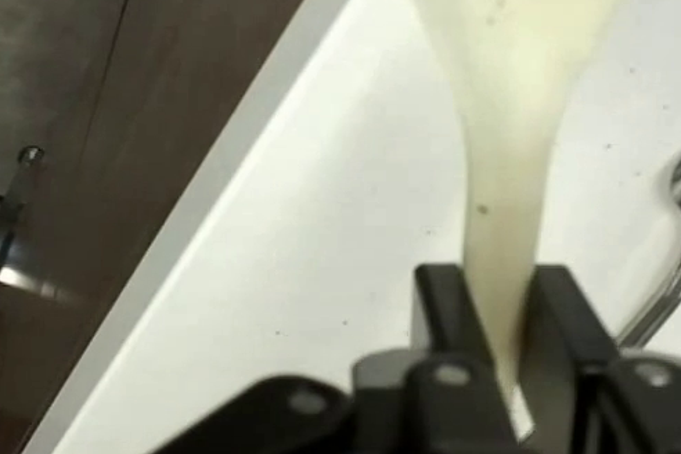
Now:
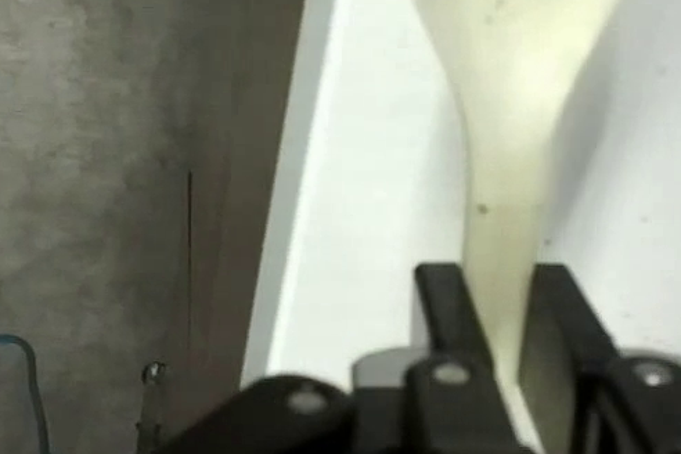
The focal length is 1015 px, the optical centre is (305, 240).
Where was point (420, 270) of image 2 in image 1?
moved
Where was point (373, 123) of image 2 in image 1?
[333, 110]
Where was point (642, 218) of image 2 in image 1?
hidden
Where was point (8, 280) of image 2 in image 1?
out of view
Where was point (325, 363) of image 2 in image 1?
[230, 263]
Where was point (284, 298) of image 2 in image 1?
[218, 207]
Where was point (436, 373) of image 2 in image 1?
on the gripper
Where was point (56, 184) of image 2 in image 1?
out of view
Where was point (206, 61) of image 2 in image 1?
out of view
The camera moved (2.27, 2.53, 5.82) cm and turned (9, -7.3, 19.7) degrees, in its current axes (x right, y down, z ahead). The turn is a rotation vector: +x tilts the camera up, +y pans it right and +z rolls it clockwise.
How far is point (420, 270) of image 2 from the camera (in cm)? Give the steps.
In image 1: it moved, so can't triangulate
Depth by eye ≈ 16.6 cm
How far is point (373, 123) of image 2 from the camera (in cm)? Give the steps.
In image 1: (333, 110)
Lens distortion: small
Without the rotation = (333, 110) rotated by (-9, 7.3, -19.7) degrees = (442, 243)
Disparity in y = 243 - 123 = 120 px
Pixels from centre = 243 - 240 = 3 px
Depth = (focal length * move down - pixels from centre * move ahead) / disparity = (1015 * 2.53 - 3 * 5.82) / 120 = (2567.95 - 17.46) / 120 = 2550.49 / 120 = 21.3 cm
